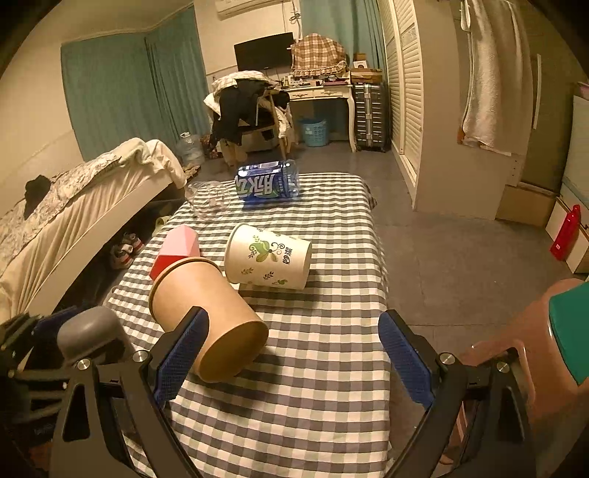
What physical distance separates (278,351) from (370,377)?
0.287 ft

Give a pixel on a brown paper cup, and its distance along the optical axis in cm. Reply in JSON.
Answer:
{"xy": [213, 293], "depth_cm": 16.9}

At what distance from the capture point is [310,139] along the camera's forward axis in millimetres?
2306

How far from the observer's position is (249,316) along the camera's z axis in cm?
16.2

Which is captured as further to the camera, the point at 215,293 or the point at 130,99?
the point at 130,99

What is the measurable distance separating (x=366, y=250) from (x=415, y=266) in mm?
758

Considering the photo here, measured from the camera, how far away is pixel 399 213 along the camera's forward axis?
3.964 feet

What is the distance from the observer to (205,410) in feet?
0.50

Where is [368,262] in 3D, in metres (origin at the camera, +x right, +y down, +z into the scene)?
(0.088, 0.019, 0.264)

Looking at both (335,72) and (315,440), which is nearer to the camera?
(315,440)

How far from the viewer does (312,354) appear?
0.19 metres

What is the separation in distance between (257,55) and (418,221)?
248.4cm

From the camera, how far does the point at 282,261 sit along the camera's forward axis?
218 millimetres

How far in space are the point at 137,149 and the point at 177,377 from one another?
1513 millimetres

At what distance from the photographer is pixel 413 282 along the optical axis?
33.03 inches

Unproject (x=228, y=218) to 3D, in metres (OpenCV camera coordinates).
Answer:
(-0.118, -0.050, 0.390)

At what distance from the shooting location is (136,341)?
0.693ft

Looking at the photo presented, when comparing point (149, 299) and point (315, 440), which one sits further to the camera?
point (149, 299)
